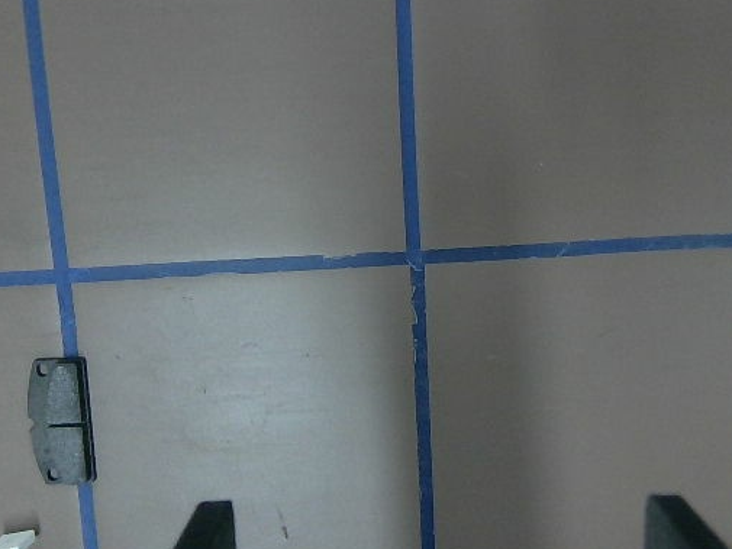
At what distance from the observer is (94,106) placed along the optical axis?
0.448 meters

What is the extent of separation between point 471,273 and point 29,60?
32.5 cm

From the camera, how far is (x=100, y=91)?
44.7 centimetres

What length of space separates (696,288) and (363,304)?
23.7 cm

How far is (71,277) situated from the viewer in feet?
1.516

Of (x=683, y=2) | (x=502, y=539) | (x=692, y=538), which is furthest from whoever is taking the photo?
(x=502, y=539)

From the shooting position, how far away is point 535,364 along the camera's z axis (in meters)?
0.476

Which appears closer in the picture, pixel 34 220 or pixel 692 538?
pixel 692 538

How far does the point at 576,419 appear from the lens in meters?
0.482

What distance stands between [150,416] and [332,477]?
0.136 meters

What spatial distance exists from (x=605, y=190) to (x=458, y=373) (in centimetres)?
16.3

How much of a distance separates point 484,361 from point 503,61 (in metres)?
0.207

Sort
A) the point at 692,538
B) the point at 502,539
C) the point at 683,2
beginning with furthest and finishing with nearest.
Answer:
the point at 502,539 → the point at 683,2 → the point at 692,538

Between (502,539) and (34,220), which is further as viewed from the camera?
(502,539)

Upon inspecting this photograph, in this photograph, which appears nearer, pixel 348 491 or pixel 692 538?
pixel 692 538

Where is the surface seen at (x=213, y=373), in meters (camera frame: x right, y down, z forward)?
(-0.106, 0.069, 0.473)

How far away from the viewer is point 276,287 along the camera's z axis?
0.466 meters

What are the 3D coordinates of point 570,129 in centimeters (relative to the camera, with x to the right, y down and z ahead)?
(13.9, -9.9, 45.5)

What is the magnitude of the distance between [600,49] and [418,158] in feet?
0.468

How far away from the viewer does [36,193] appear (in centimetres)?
45.4

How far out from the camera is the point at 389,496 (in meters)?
0.487

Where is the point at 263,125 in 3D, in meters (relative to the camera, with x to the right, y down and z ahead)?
(-0.069, -0.100, 0.451)

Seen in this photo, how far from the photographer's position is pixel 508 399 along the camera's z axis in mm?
479
